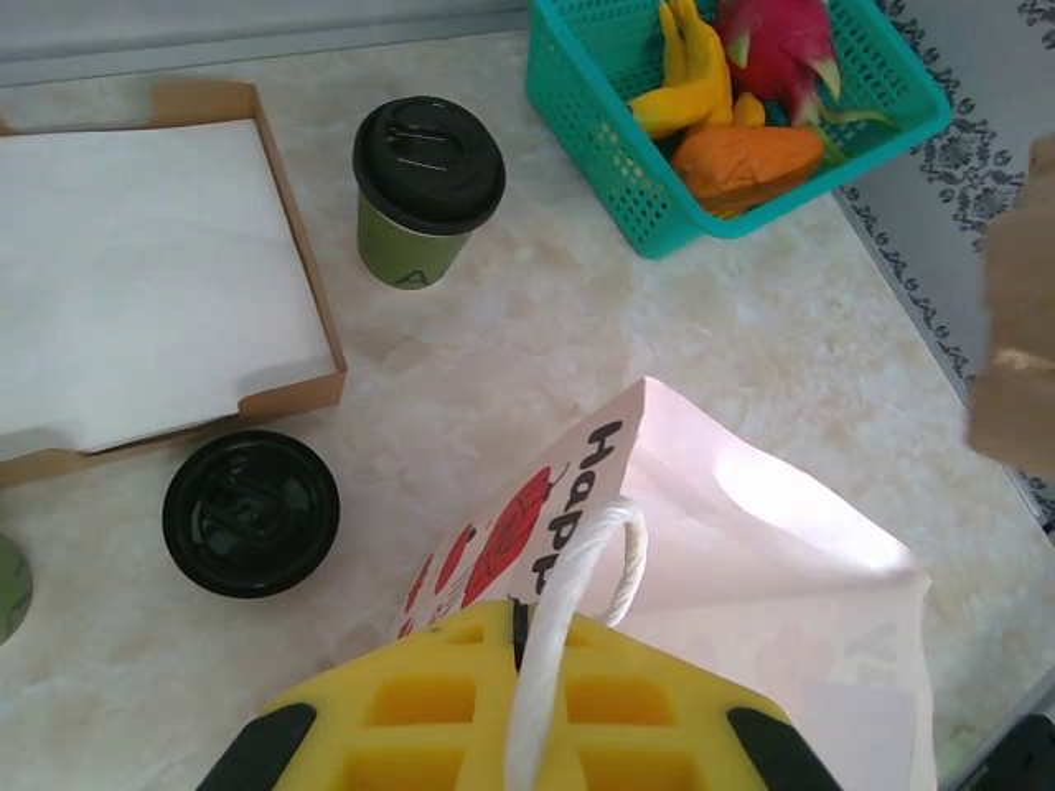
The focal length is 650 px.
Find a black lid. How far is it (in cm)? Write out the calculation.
Pixel: (251, 511)
Edge pixels: (164, 514), (338, 514)
Size in the image = 338 − 164 = 174 px
Actual size ≈ 8.9 cm
Distance from the camera = focal length × actual size ÷ size in the image = 650 × 8.9 ÷ 174 = 33.2 cm
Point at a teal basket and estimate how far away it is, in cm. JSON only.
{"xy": [572, 45], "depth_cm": 44.9}
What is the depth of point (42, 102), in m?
0.424
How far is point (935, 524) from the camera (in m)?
0.548
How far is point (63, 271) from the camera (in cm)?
36.4
